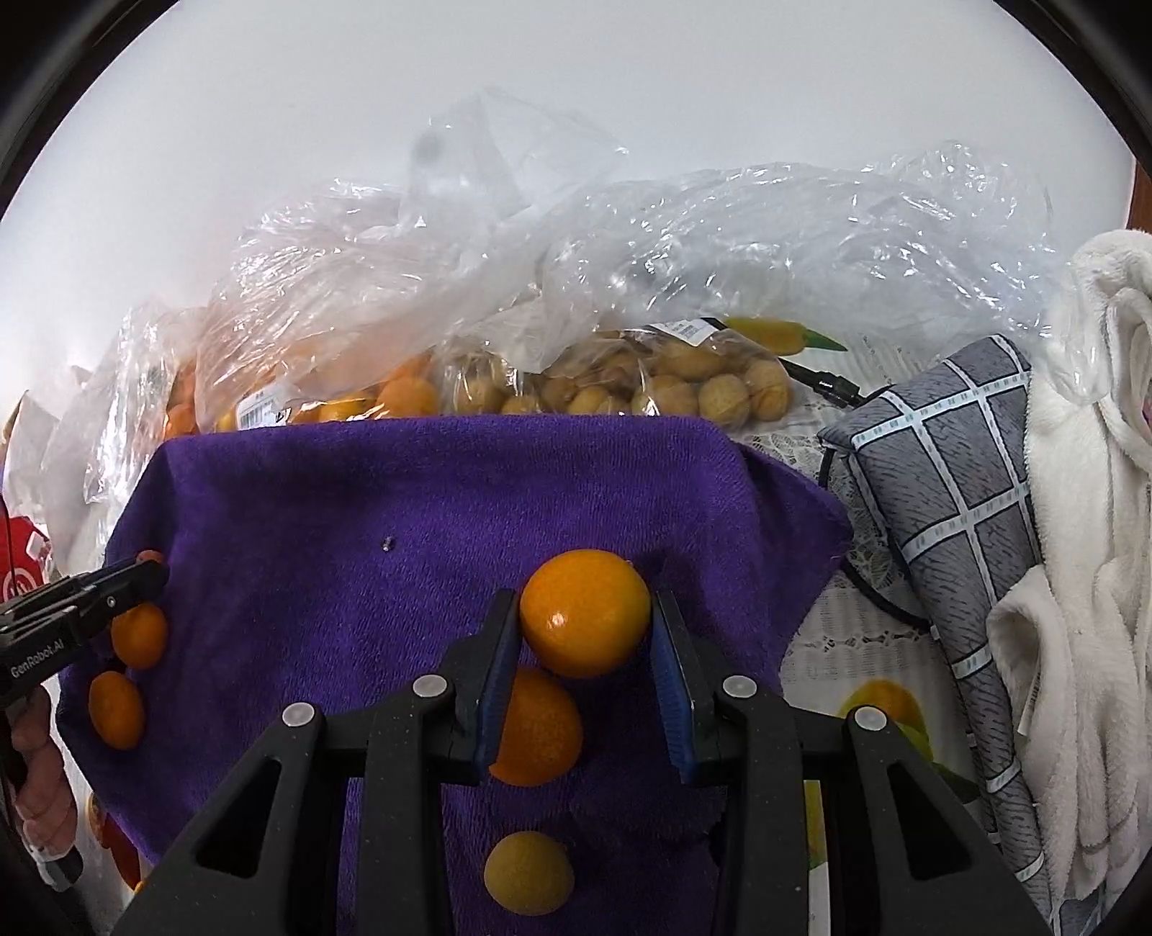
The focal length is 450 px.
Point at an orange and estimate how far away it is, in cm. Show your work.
Position in the image: (585, 605)
Edge pixels: (533, 649), (638, 574)
Size in the image = sqrt((638 - 533)^2 + (649 - 574)^2) = 129 px
True size: about 3.2 cm
Depth = focal length * true size / size in the image = 450 * 3.2 / 129 = 11.2 cm
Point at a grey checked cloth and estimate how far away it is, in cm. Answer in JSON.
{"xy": [934, 453], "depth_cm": 12.1}
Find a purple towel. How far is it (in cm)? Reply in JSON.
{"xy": [286, 603], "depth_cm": 15.3}
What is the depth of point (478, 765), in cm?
6.2
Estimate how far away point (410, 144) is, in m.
0.168
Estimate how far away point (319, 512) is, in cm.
17.8
